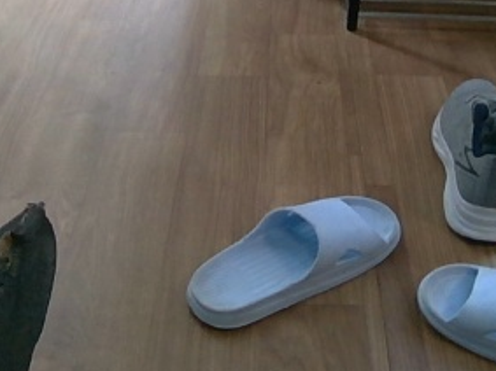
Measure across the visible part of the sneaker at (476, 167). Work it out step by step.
Physical span ≈ 18.5 cm
Opposite edges: (476, 79), (476, 238)
Span in pixels = 238 - 79 = 159 px
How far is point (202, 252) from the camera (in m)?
0.754
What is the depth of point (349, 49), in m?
1.081
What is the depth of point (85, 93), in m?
1.005
